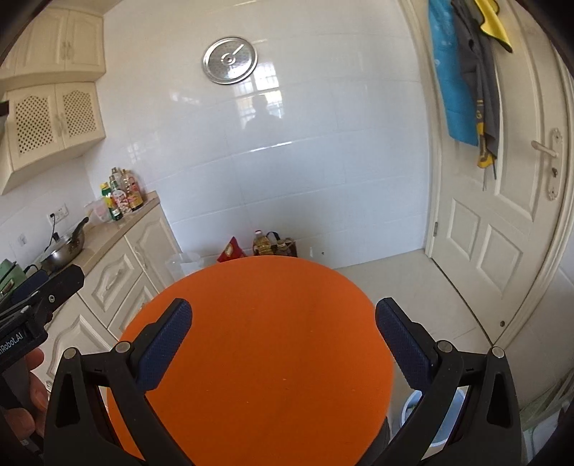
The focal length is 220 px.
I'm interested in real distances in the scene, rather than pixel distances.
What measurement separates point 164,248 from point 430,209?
1788 millimetres

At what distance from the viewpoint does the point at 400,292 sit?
120.9cm

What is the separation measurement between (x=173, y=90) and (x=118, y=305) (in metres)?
1.153

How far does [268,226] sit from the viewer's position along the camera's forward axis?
137.5 centimetres

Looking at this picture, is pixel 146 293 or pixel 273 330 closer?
pixel 273 330

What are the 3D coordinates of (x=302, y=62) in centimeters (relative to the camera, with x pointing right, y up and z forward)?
(11.1, 90.8, 89.5)

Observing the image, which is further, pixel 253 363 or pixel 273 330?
pixel 273 330

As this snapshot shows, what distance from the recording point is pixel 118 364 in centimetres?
5.5

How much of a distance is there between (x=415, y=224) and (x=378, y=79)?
102.0cm

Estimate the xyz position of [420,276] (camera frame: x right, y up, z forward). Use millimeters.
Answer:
(947, -275, 1273)

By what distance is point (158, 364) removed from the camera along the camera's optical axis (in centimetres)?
7.2

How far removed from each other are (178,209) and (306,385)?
4.263 feet

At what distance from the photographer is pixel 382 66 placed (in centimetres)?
87.2

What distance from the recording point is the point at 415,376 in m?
0.064

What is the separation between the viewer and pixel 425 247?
1.419 meters

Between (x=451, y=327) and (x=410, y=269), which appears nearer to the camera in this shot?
(x=451, y=327)

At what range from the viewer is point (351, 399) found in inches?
9.24
